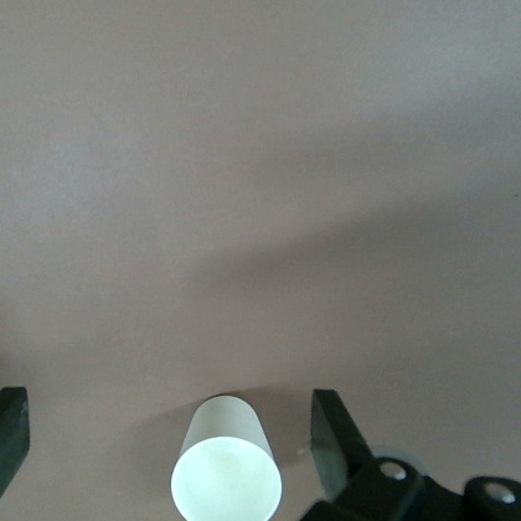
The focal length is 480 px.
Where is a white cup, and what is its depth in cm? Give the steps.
Pixel: (225, 479)
Edge pixels: (179, 460), (273, 460)
Size in the image = 273 - 179 = 94 px
Real size ≈ 6.5 cm
Depth = focal length · real size / size in the image = 480 · 6.5 / 94 = 33.2 cm
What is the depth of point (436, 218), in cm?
38.2
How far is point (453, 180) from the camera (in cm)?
37.7
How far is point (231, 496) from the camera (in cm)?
33.5
